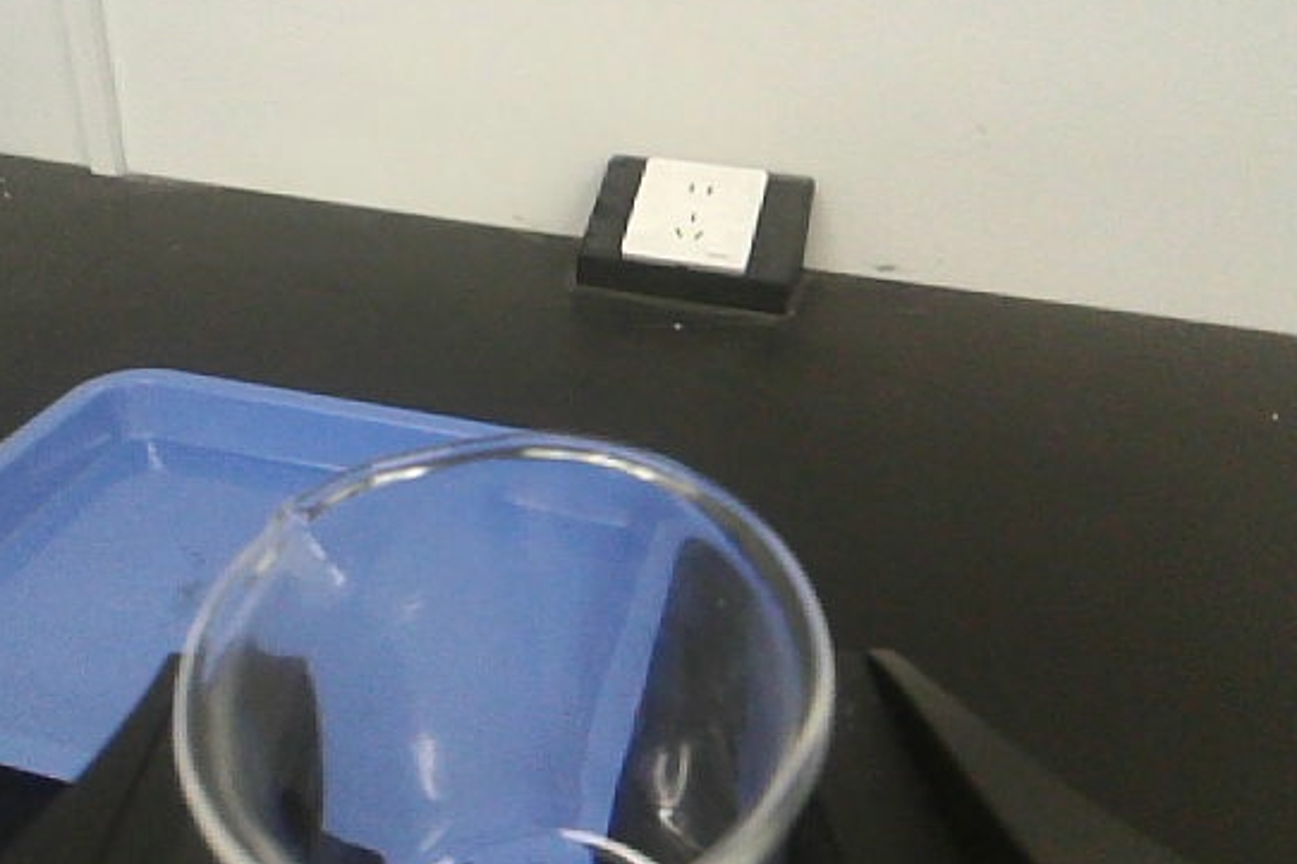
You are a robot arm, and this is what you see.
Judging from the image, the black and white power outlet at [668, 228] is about 0.15 m long.
